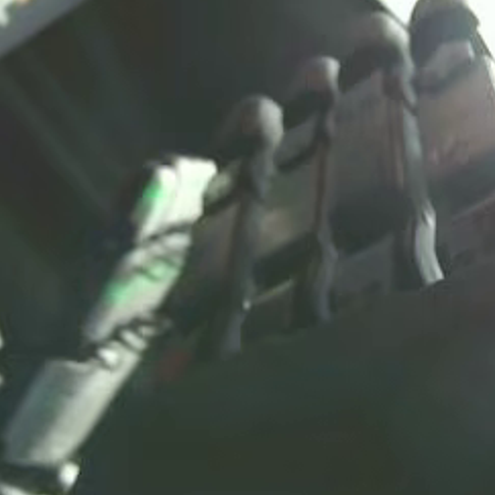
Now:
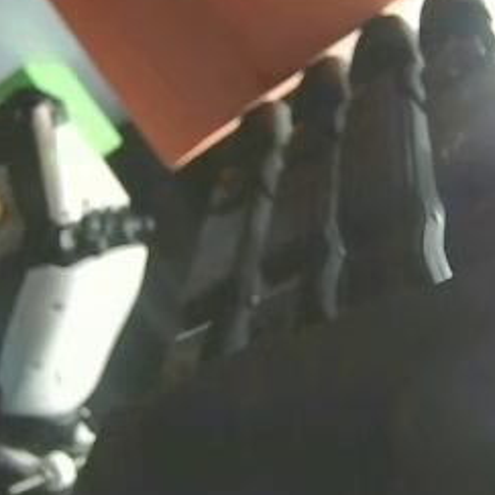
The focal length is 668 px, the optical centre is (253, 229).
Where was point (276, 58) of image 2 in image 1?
out of view
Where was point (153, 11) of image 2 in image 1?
out of view
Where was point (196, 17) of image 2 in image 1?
out of view
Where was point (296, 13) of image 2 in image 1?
out of view
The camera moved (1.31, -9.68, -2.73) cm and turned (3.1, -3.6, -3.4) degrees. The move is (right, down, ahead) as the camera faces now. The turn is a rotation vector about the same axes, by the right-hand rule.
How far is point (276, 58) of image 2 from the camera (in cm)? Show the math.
Match in image 1: out of view, so can't triangulate
Depth ≈ 16.7 cm
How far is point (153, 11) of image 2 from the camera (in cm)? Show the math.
Match in image 1: out of view, so can't triangulate
Depth ≈ 18.9 cm
